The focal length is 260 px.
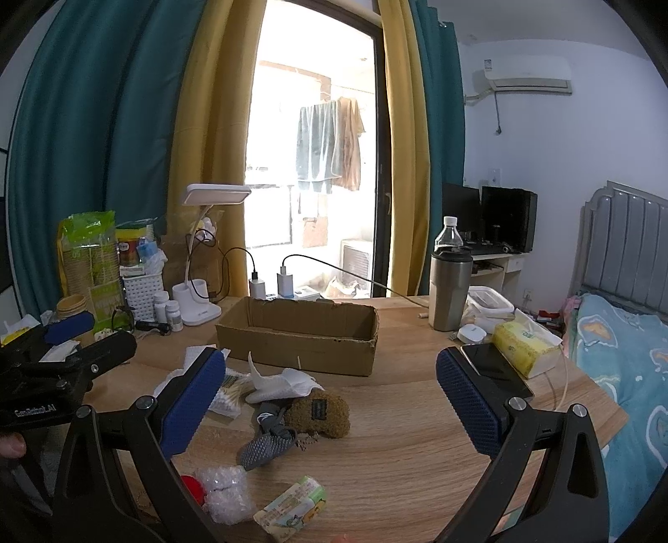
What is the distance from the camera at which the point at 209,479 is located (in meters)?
0.160

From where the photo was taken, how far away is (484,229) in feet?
5.607

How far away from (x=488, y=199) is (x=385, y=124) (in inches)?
41.05

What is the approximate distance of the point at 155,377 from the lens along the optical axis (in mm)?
324

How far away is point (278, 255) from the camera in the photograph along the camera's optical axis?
2.387 metres

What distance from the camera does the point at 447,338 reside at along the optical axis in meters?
0.467

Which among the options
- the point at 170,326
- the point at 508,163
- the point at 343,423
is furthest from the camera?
the point at 508,163

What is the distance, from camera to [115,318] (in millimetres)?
409

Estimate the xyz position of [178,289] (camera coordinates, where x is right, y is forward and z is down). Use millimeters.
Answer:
(-351, 522, 38)

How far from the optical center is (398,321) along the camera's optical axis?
0.549m

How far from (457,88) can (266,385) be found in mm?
2018

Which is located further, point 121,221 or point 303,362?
point 121,221

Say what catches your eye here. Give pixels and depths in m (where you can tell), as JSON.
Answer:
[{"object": "brown plush", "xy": [321, 411], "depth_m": 0.260}, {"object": "cardboard box", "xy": [299, 334]}, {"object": "grey sock", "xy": [264, 445], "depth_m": 0.215}]

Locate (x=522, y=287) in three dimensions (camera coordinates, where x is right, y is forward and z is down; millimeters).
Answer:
(1593, 1698, 124)

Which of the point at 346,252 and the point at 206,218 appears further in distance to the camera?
the point at 346,252

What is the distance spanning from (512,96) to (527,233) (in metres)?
1.241

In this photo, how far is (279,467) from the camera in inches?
8.35

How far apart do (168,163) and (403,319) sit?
0.809 metres
